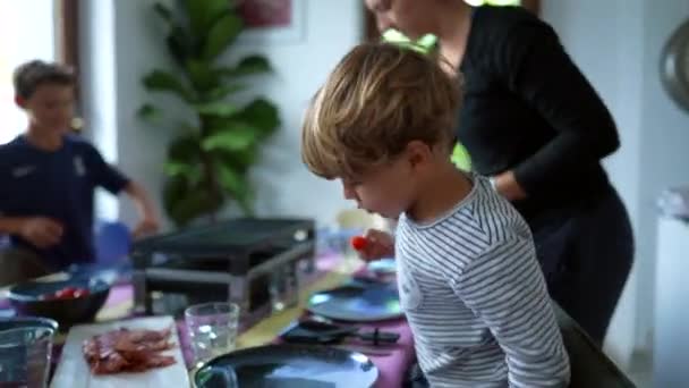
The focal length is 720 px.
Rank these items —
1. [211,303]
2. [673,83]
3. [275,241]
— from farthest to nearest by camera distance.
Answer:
[673,83], [275,241], [211,303]

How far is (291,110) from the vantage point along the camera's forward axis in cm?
378

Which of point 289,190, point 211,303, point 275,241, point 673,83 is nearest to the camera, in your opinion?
point 211,303

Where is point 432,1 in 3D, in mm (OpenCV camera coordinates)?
(177, -387, 1443)

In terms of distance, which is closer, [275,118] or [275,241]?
[275,241]

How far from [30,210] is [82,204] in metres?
0.18

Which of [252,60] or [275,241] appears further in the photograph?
[252,60]

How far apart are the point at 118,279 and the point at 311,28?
7.13ft

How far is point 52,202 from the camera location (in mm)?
2404

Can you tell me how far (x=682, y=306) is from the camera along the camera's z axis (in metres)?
2.38

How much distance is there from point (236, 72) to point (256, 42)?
0.77ft

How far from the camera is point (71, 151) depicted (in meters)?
2.47

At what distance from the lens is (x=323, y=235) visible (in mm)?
2396

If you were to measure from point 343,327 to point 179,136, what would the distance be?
2583 mm

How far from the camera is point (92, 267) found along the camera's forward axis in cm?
201

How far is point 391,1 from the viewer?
145 centimetres

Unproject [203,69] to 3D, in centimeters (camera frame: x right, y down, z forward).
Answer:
(-71, -62, 360)

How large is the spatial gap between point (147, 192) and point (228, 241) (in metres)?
2.14

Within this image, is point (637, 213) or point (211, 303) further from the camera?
point (637, 213)

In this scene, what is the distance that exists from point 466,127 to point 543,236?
27 cm

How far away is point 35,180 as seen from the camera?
2369 millimetres

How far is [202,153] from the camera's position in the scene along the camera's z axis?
3.72 meters

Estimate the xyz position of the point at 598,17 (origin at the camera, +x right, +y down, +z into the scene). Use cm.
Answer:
(122, -85, 344)
